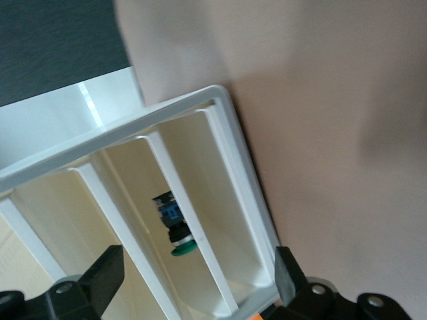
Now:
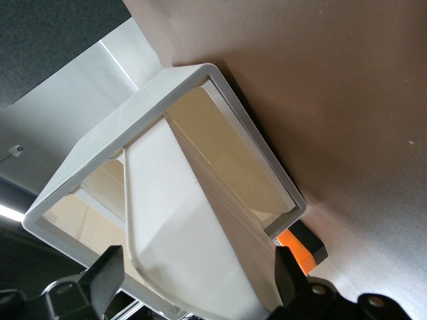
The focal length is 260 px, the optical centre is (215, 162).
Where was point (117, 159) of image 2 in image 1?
[77, 169]
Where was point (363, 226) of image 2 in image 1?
hidden
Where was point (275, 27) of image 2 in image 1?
[335, 26]
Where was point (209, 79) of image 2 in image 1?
[212, 105]
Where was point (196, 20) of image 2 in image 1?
[213, 39]
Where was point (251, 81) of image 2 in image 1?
[266, 109]
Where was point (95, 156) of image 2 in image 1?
[46, 158]
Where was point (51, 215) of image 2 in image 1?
out of view
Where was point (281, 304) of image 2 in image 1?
on the gripper
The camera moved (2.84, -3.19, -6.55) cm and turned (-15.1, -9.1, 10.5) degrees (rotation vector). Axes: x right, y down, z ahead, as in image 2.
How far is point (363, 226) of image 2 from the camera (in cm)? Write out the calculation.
Match in image 1: hidden, so can't triangulate
Estimated depth ≈ 27.2 cm
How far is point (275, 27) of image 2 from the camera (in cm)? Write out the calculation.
Match in image 1: (335, 26)
Lens distortion: small
With the camera's turn undone = (335, 26) rotated by (15.1, 9.1, -10.5) degrees = (381, -133)
Disparity in y = -133 − 27 = -160 px
Pixels from centre = -133 − 162 = -295 px
Depth = (focal length × move down − pixels from centre × move ahead) ÷ disparity = (260 × (-3.19) − (-295) × (-6.55)) ÷ (-160) = (-829.4 − 1932.25) ÷ (-160) = -2761.65 ÷ (-160) = 17.3 cm
